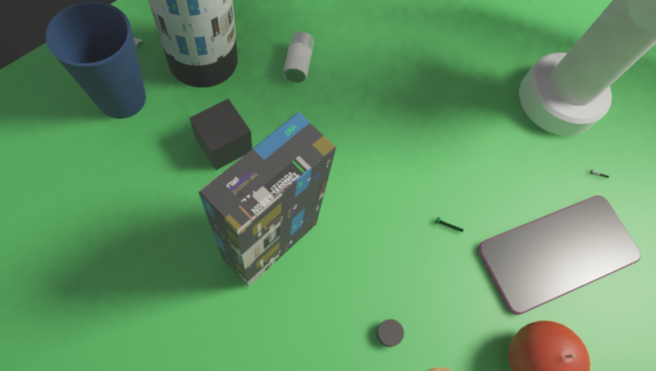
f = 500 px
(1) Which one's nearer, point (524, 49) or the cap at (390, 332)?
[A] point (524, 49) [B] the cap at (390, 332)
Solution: [B] the cap at (390, 332)
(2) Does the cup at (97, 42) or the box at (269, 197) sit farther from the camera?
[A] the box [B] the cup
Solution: [B] the cup
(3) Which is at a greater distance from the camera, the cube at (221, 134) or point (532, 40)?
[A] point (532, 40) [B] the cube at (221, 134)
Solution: [A] point (532, 40)
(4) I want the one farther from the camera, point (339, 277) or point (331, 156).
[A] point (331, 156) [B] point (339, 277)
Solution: [B] point (339, 277)
